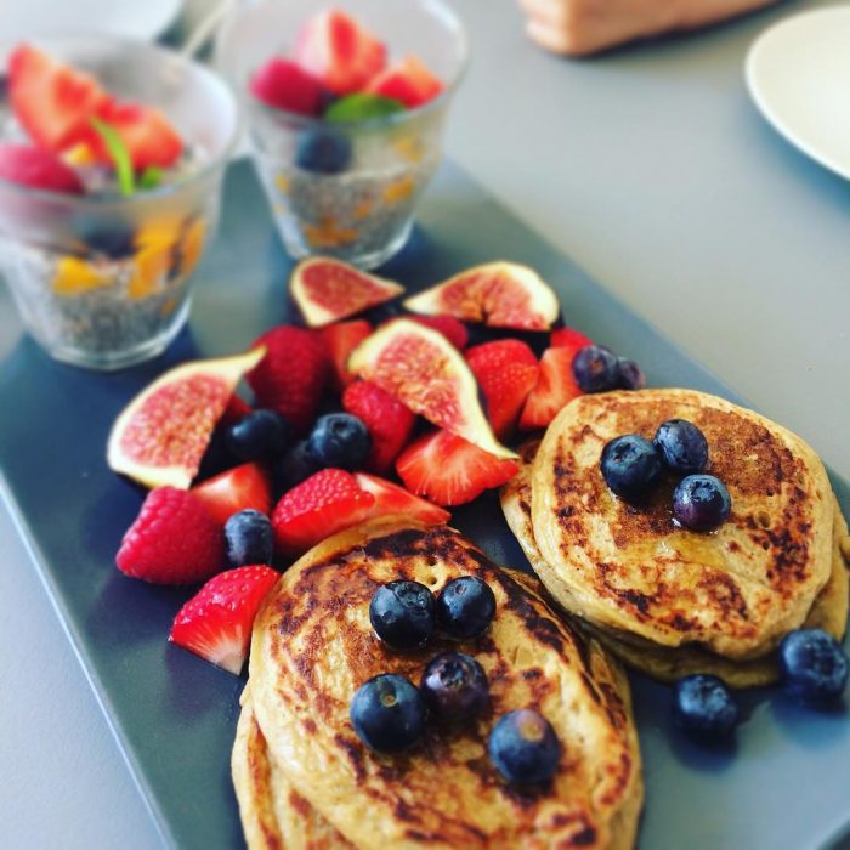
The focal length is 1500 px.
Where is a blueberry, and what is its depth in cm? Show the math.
Pixel: (389, 714)
Edge pixels: (374, 678), (403, 749)
Apparent span = √((403 - 374)² + (749 - 678)²) = 77 px
Actual span ≈ 1.7 cm
Depth = focal length × actual span / apparent span = 1500 × 1.7 / 77 = 33.1 cm
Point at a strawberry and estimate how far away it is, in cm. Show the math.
Pixel: (451, 469)
Edge pixels: (396, 464), (515, 474)
Apparent span = √((515 - 396)² + (474 - 464)²) = 119 px
Actual span ≈ 3.1 cm
Depth = focal length × actual span / apparent span = 1500 × 3.1 / 119 = 39.1 cm
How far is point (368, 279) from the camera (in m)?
0.463
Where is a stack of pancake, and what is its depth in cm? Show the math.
Pixel: (448, 765)
Edge pixels: (251, 674), (638, 761)
Apparent span = √((638 - 251)² + (761 - 674)²) = 397 px
Actual span ≈ 8.8 cm
Depth = focal length × actual span / apparent span = 1500 × 8.8 / 397 = 33.2 cm
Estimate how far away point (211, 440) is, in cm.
41.7
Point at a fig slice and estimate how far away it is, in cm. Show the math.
Pixel: (426, 379)
Edge pixels: (372, 334), (516, 455)
Apparent span = √((516 - 372)² + (455 - 334)²) = 188 px
Actual span ≈ 5.2 cm
Depth = focal length × actual span / apparent span = 1500 × 5.2 / 188 = 41.5 cm
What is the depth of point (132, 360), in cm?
44.8
